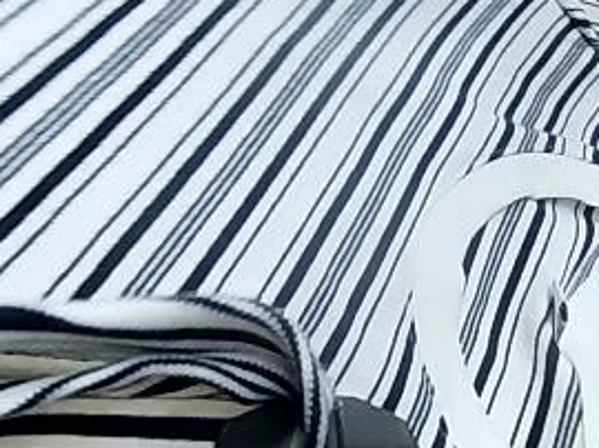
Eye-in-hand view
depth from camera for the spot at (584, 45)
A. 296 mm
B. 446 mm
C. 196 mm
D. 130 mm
A
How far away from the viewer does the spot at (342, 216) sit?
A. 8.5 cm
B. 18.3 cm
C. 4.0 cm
B
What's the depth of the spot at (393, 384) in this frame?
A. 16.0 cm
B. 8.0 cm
A
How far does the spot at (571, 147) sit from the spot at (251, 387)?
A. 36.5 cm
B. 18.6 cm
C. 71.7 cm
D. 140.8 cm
B
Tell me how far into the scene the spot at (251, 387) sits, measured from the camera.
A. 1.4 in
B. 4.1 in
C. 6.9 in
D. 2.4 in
B
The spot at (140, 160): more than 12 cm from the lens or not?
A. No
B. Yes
B
